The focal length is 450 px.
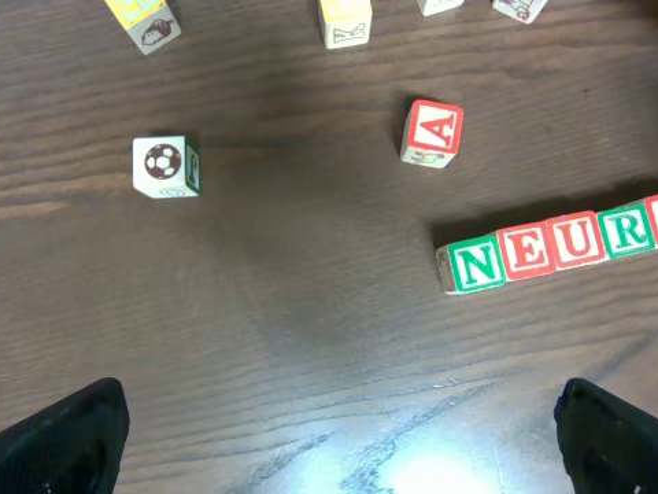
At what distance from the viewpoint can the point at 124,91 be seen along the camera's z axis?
29.4 centimetres

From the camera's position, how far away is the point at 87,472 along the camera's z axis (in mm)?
87

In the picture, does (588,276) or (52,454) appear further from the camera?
(588,276)

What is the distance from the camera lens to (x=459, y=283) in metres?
0.250

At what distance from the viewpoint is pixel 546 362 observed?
0.273m

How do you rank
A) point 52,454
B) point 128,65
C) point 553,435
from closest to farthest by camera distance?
1. point 52,454
2. point 553,435
3. point 128,65

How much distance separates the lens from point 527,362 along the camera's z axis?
10.77 inches

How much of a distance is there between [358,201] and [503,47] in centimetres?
14.5

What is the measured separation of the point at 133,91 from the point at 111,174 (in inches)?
2.27

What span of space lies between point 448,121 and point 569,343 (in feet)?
0.516

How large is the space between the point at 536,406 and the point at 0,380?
0.330 metres

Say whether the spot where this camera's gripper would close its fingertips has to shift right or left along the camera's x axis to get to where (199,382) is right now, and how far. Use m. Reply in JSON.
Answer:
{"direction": "left", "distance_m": 0.080}

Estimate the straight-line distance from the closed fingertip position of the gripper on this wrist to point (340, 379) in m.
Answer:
0.184

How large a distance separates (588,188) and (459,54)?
0.123 meters

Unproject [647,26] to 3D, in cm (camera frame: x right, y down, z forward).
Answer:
(21.9, -15.1, 29.9)

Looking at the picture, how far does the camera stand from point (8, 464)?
6.8cm

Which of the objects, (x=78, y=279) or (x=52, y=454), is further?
(x=78, y=279)

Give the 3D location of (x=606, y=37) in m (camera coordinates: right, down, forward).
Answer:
(0.190, -0.143, 0.298)

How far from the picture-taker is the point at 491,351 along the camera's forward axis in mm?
274

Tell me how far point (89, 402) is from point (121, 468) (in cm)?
22.3

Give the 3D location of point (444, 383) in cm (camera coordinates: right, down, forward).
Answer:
(7.1, 8.4, 27.2)

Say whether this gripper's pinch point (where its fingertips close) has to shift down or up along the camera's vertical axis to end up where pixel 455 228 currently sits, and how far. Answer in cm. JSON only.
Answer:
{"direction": "up", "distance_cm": 4.6}

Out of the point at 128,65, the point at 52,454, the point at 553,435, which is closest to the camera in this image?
the point at 52,454

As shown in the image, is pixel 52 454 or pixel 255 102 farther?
pixel 255 102

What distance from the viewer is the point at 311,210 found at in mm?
285

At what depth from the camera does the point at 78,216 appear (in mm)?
285

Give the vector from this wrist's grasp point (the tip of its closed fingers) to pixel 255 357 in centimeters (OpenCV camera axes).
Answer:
(-4.6, 3.4, 17.9)
